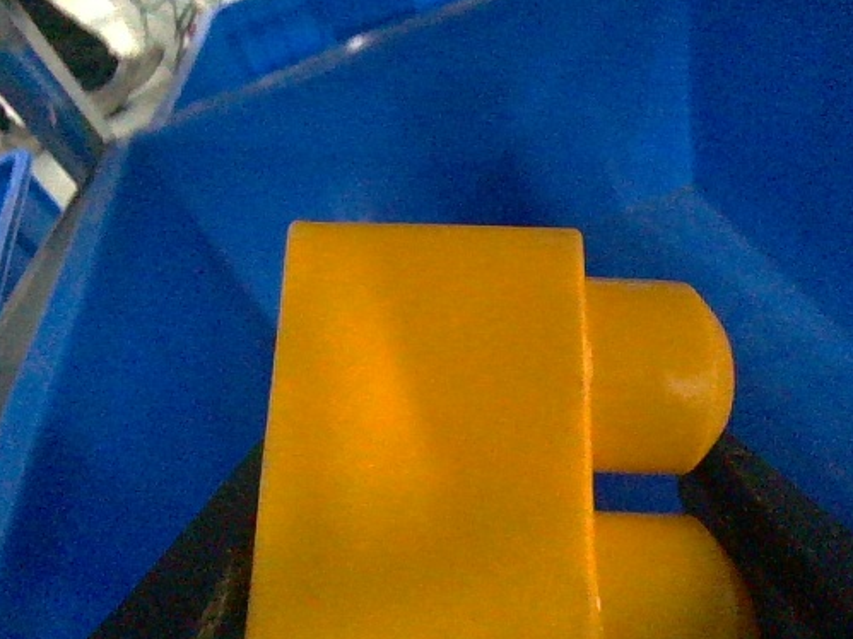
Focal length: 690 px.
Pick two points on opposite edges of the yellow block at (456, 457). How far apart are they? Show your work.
Physical size: about 5.1 cm
Edge pixels: (264, 457), (703, 457)
Size in pixels = 703 - 264 = 439 px
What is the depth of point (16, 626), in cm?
18.1
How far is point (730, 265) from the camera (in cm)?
41.6
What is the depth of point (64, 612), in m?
0.199
